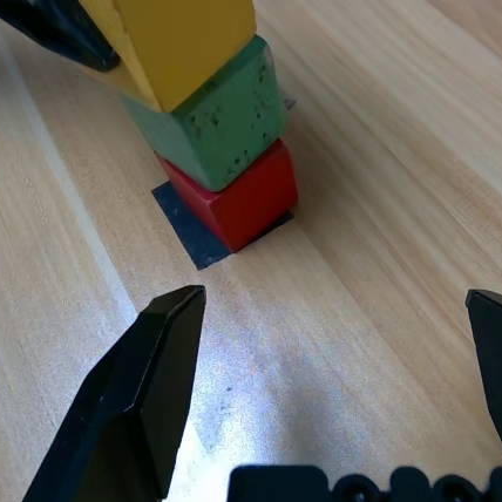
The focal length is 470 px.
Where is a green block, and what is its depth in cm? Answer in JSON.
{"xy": [216, 116], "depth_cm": 15.0}
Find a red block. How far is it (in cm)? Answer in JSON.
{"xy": [241, 198], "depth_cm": 18.4}
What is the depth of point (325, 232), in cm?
20.5
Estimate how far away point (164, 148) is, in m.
0.172
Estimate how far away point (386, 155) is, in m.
0.220
